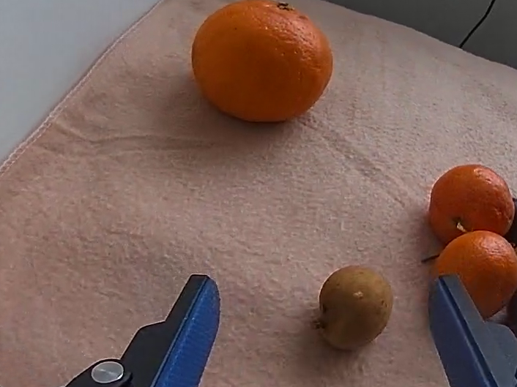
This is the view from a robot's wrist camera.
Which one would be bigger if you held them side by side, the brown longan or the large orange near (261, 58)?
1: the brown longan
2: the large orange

2

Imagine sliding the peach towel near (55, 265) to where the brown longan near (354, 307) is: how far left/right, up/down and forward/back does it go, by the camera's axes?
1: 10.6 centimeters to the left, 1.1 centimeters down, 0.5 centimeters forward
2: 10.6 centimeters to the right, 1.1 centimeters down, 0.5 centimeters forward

2

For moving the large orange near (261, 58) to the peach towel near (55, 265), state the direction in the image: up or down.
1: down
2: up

1

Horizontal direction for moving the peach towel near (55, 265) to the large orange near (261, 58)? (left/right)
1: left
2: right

2

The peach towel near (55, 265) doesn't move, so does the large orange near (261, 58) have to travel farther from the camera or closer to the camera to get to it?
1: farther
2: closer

2

